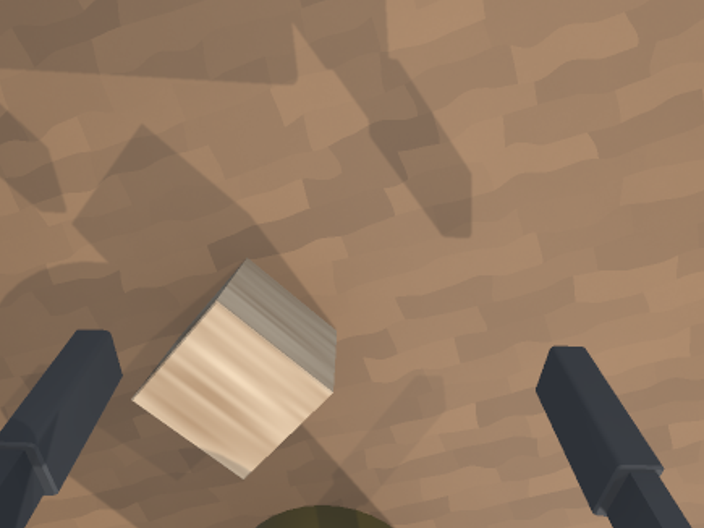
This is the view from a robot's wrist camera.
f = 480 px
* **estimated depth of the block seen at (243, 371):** 11.9 cm
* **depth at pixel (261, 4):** 12.9 cm
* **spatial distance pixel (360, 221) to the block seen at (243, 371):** 5.7 cm
